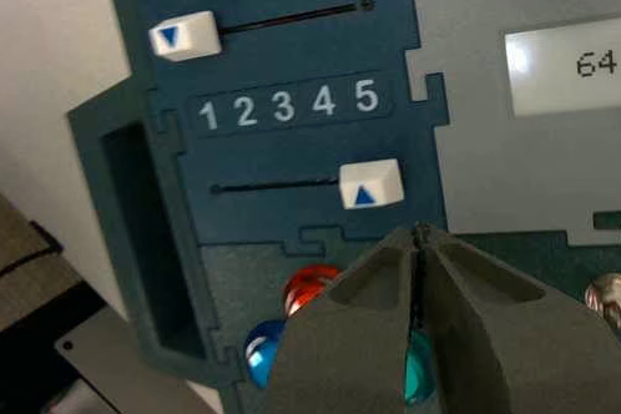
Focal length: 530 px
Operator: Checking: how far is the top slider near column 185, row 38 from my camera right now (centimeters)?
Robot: It's 16.6 centimeters away.
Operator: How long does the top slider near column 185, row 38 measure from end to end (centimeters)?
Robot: Somewhere around 2.0 centimeters.
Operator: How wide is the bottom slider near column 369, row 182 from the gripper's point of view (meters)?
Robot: Something like 0.019 meters.
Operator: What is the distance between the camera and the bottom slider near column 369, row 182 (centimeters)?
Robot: Looks like 16.3 centimeters.
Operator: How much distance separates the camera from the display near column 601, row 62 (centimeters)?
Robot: Maybe 15.0 centimeters.
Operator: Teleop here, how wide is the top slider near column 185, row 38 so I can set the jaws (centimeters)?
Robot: 1.4 centimeters, roughly.
